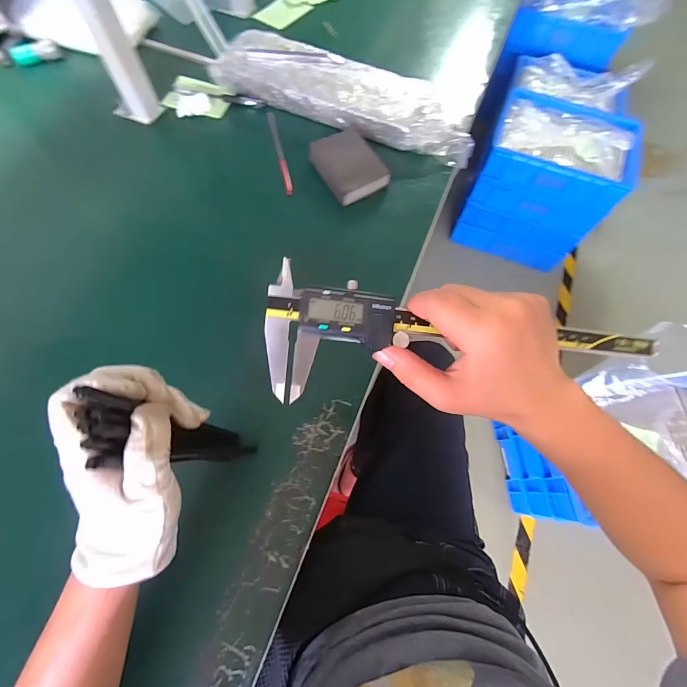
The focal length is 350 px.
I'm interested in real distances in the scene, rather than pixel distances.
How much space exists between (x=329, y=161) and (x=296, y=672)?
549 mm

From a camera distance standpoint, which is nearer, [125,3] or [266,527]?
[266,527]

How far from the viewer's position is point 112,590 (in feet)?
0.687

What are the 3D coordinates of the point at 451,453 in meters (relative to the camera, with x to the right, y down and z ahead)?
(0.161, 0.163, 0.527)

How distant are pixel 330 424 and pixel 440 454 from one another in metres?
0.240

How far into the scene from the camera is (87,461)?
0.595 ft

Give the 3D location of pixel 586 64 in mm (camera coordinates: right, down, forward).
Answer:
(812, -932, 1180)

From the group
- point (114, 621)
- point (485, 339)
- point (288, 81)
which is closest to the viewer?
point (485, 339)

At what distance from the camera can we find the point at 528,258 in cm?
122.2

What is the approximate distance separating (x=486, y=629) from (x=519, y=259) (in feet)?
3.864

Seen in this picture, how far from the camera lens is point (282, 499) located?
331mm

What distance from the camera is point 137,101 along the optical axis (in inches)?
18.57

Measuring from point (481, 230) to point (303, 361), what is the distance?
45.79 inches

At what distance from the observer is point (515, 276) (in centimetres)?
131.8

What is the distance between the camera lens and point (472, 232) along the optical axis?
47.92 inches

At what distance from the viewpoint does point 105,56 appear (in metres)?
0.424

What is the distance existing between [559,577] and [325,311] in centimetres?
92.7

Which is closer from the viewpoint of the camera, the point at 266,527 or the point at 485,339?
the point at 485,339

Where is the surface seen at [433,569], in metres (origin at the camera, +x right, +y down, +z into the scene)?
(0.095, 0.239, 0.373)

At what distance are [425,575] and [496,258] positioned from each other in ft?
3.963

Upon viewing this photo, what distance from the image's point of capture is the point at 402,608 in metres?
0.330

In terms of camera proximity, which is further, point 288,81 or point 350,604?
point 288,81

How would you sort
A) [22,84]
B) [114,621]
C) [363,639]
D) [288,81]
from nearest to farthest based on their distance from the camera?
[114,621], [363,639], [288,81], [22,84]
